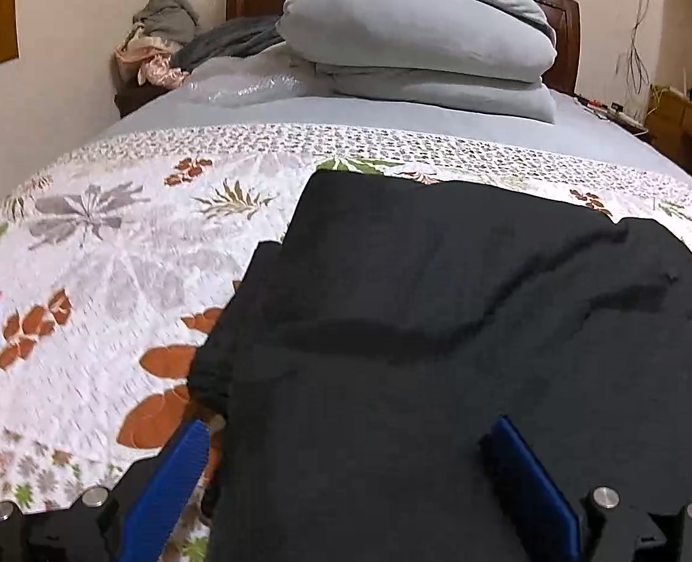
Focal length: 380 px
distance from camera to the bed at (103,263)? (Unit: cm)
26.7 cm
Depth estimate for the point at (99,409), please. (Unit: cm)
15.8 cm
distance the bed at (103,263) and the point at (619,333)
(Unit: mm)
353 mm
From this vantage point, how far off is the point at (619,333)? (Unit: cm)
13.5 cm
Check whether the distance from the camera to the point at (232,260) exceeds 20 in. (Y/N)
N
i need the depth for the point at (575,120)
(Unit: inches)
38.7 in
